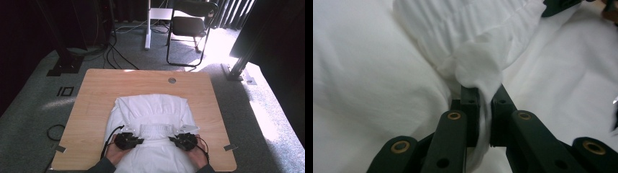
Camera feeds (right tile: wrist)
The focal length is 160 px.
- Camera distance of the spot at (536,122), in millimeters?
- Approximately 67 mm.
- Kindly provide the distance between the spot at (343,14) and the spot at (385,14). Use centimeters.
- Approximately 3.0 cm.
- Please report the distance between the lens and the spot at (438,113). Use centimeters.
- Approximately 11.2 cm.
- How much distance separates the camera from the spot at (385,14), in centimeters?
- Approximately 13.8 cm.
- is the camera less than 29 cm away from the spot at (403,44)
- Yes.
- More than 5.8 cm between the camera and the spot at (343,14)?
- Yes.
